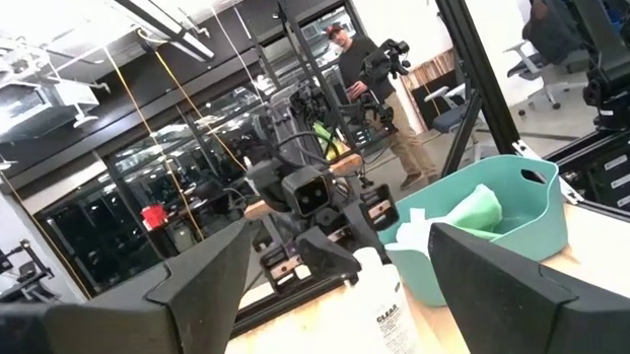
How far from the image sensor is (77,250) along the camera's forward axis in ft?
13.739

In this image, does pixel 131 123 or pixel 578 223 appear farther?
pixel 131 123

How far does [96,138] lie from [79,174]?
1.695 feet

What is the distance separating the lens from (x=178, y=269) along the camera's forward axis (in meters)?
0.070

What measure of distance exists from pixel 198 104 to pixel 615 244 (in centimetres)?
424.4

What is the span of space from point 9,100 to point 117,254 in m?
2.068

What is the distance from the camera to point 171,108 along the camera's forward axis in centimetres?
411.0

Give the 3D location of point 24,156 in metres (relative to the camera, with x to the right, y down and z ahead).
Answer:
(-3.600, -0.252, 4.016)

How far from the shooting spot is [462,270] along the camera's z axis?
0.285ft

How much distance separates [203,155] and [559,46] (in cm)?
424.4

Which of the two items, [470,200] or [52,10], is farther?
[52,10]

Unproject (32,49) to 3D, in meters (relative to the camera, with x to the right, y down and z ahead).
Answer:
(-2.722, -1.234, 3.133)

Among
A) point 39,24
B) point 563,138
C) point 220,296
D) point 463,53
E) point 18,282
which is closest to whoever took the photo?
point 220,296

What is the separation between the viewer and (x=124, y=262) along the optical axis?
13.830 ft

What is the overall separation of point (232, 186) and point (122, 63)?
2.052 m

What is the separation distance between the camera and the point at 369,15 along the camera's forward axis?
4.077m

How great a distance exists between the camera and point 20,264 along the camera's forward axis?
3.454 metres

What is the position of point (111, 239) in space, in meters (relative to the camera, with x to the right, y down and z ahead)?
(-2.630, 0.811, 4.188)

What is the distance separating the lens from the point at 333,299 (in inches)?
25.61

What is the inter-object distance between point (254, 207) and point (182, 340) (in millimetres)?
1886

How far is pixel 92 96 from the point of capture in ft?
13.286

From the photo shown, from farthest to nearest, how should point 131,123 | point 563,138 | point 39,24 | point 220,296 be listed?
1. point 131,123
2. point 39,24
3. point 563,138
4. point 220,296

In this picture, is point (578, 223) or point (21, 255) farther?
point (21, 255)
